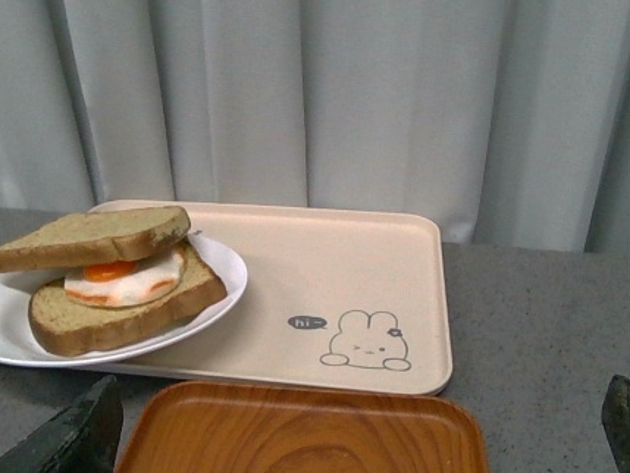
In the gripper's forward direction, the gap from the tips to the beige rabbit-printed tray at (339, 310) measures 13.0 inches.
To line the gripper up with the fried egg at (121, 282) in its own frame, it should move 5.5 inches left and 6.1 inches down.
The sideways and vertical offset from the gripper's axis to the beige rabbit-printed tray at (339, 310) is 0.8 inches right and 8.5 inches down.
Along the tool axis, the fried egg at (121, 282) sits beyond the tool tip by 11.0 inches.
